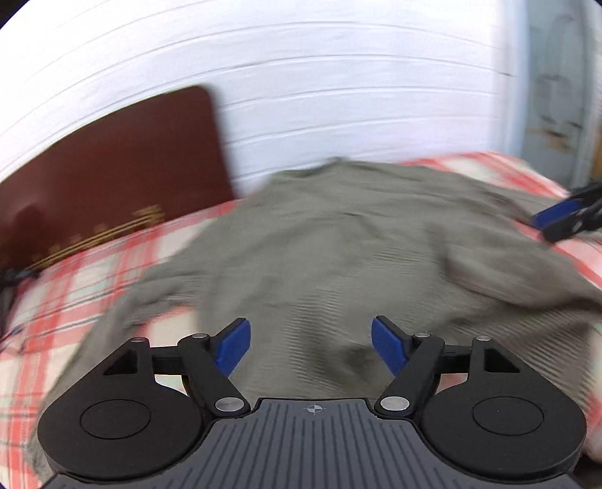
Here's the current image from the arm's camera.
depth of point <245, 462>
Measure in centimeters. Maybe 4.0 cm.
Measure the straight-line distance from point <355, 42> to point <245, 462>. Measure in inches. Roughly 24.2 in in a straight line.
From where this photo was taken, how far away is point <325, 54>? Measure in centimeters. Approximately 43.6 cm.
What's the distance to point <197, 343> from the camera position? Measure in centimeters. Its depth is about 8.8 cm.
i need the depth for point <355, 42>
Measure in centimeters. That's 43.6 cm.
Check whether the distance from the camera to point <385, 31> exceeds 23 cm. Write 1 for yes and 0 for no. 1
